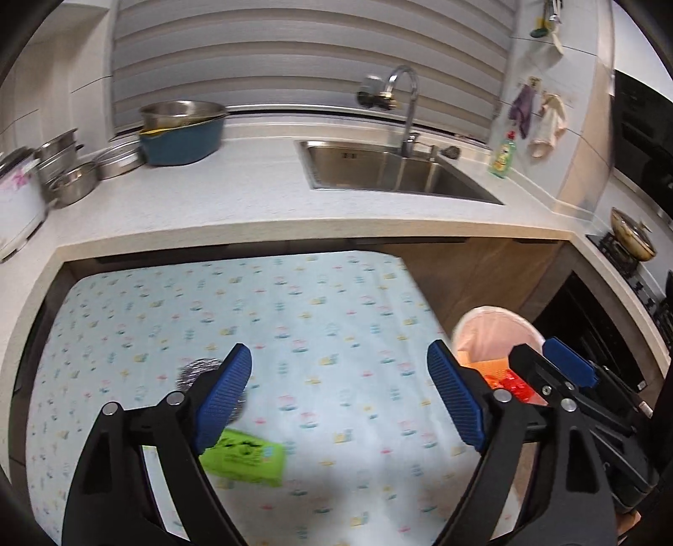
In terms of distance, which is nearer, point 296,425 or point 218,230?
point 296,425

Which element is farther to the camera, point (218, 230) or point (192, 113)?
point (192, 113)

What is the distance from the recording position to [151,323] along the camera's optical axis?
0.297m

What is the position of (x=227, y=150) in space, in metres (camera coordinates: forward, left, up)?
(0.655, 0.325, 0.359)

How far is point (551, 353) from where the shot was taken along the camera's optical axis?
145 mm

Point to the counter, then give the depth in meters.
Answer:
[295,319], 0.342 meters

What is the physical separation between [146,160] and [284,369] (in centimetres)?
71.0

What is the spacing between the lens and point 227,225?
380 millimetres

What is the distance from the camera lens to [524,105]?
2.321 feet

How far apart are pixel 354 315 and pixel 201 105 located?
29.99 inches

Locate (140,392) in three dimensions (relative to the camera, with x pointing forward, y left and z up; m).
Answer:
(0.222, 0.240, -0.146)

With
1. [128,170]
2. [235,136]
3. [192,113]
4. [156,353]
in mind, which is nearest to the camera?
[156,353]

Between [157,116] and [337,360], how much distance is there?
686 millimetres

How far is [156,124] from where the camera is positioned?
455mm

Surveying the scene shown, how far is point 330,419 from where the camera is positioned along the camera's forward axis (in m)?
0.246

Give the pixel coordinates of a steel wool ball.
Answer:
(194,372)

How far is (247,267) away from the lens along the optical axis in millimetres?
406

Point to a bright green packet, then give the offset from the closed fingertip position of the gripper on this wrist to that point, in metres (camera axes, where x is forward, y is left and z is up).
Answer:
(246,456), offset (0.051, 0.083, -0.133)

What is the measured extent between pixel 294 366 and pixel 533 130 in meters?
1.228

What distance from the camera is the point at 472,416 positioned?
0.223 feet
